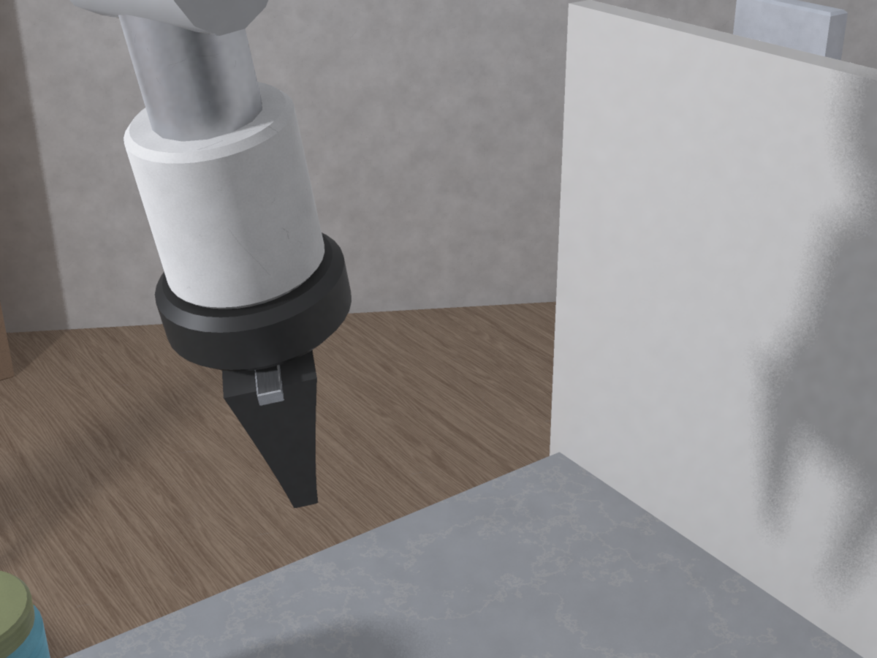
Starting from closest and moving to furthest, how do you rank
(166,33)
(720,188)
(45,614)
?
(166,33) → (720,188) → (45,614)

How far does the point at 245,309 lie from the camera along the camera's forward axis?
1.626 feet

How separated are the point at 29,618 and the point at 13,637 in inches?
0.63

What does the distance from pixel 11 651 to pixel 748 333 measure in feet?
1.570

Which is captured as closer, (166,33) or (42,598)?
(166,33)

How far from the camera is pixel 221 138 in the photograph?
460 mm

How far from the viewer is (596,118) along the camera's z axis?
83.6 centimetres

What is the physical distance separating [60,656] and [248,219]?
1.556 m

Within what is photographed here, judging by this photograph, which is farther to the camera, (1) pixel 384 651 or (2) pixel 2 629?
(1) pixel 384 651

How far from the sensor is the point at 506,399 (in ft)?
8.299

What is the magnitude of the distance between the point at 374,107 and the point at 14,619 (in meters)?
2.174

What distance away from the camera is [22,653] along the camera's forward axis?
0.614m

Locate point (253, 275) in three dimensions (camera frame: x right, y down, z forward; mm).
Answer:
(-76, -22, 486)

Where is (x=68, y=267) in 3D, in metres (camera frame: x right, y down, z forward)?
(-0.864, -0.142, 2.772)

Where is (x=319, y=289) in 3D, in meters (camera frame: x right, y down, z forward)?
(-0.050, -0.017, 0.504)

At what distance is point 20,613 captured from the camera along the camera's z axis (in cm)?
61.6

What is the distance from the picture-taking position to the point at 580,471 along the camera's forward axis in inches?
37.71

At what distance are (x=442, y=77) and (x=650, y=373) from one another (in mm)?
1912

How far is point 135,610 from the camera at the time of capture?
6.337 feet

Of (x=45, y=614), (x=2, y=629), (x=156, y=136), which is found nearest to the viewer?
(x=156, y=136)

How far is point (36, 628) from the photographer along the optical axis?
2.072 ft

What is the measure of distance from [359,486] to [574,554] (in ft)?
4.625
